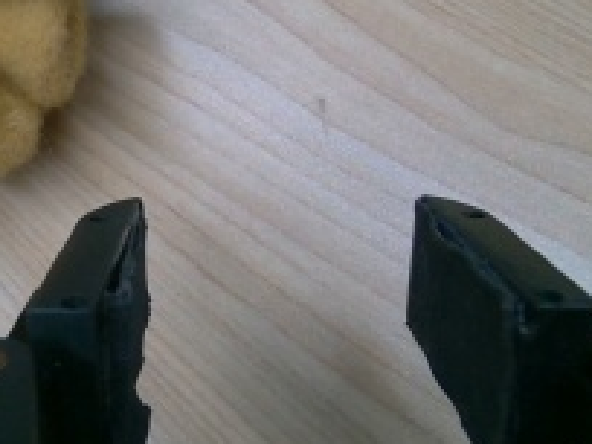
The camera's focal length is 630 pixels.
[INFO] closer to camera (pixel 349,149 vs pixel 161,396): Pixel 161,396
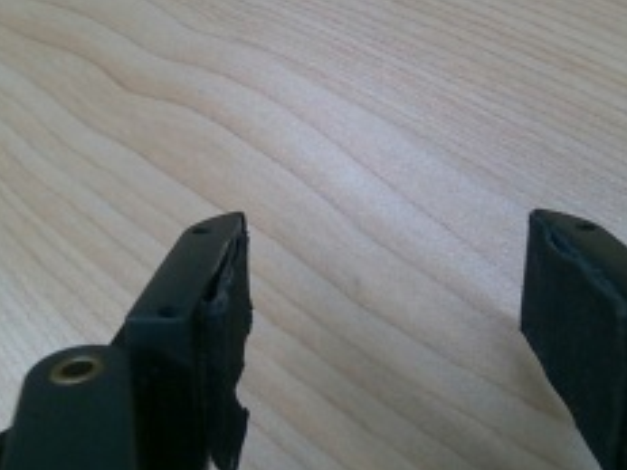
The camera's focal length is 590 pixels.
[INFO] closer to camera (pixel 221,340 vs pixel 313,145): Pixel 221,340
